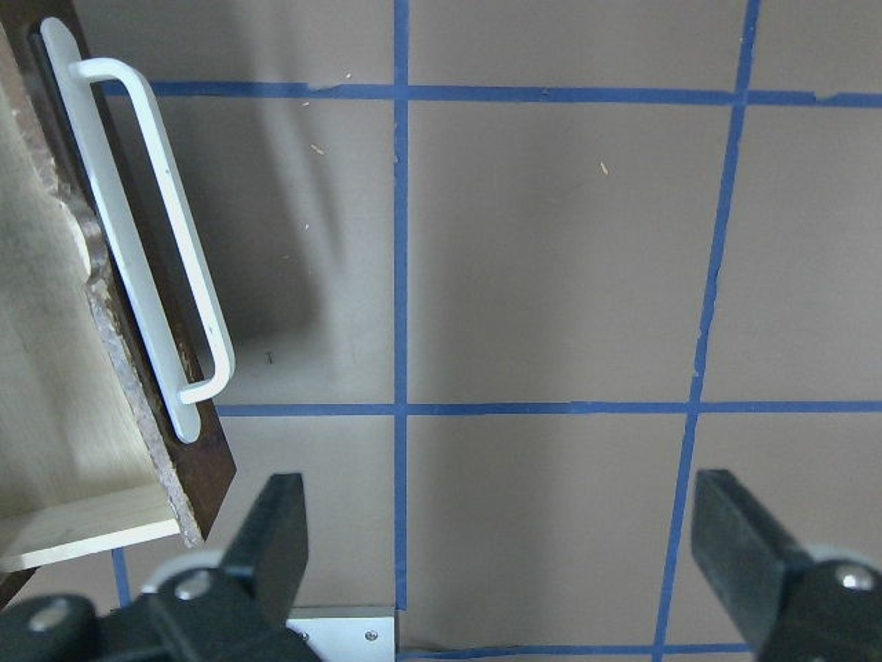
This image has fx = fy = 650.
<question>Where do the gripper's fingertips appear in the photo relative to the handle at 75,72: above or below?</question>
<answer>below</answer>
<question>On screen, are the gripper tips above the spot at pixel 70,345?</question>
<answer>no</answer>
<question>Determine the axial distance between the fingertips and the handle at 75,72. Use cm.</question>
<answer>15.0 cm</answer>
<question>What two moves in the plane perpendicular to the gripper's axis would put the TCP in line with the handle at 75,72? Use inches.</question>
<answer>7.2 in left; 4.9 in up</answer>
